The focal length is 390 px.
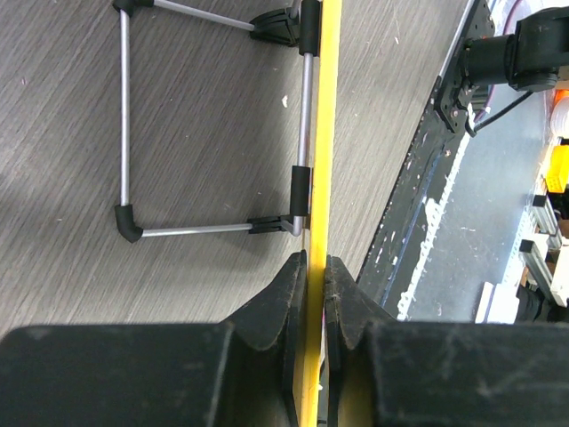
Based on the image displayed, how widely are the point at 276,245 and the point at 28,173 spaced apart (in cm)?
19.1

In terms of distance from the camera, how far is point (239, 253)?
0.33 meters

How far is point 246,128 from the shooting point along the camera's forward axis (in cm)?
31.4

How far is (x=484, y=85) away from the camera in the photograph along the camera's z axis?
0.52 meters

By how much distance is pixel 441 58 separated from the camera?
49.5cm

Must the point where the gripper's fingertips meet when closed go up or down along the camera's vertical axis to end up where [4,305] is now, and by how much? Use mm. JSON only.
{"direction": "down", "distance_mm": 33}

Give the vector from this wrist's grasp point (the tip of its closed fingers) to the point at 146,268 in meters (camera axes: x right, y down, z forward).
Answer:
(-0.106, 0.019, 0.126)

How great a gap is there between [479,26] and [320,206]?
0.56 m

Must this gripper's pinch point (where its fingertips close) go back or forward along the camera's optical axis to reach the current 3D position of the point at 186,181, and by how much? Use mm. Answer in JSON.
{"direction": "forward", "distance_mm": 137}

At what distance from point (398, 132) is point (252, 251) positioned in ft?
0.79

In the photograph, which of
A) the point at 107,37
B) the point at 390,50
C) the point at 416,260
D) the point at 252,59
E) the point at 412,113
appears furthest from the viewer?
the point at 416,260

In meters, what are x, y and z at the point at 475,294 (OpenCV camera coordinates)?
(0.350, 0.148, 0.673)

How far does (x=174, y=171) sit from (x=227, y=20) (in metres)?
0.12

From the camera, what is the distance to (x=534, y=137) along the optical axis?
0.79m

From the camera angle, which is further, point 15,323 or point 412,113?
point 412,113

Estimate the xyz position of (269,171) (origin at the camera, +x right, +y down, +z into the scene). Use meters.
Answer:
(-0.012, -0.036, 0.334)

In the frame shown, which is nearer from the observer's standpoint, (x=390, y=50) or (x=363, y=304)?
(x=363, y=304)

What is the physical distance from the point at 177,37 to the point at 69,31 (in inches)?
2.56

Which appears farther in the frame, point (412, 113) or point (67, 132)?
point (412, 113)

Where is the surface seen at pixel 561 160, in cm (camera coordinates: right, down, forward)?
(68.2, -13.1, 88.3)

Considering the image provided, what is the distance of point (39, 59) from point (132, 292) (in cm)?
15.0

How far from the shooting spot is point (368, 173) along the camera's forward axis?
16.70 inches

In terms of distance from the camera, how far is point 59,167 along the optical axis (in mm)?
235

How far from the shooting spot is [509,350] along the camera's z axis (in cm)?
3.1

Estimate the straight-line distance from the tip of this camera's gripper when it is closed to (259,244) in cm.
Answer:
19.1

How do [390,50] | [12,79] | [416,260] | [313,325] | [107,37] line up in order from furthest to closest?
[416,260] → [390,50] → [107,37] → [12,79] → [313,325]

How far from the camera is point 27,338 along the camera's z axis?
3.6cm
